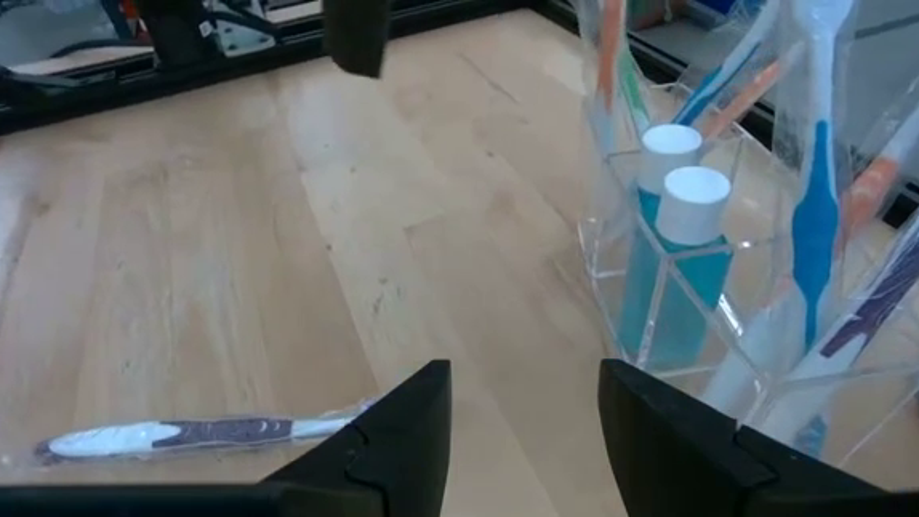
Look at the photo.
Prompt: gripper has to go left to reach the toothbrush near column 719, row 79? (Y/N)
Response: N

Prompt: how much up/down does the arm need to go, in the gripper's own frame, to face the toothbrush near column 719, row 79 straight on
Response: Approximately 63mm up.

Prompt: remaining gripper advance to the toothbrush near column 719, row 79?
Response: 123mm in the pointing direction.

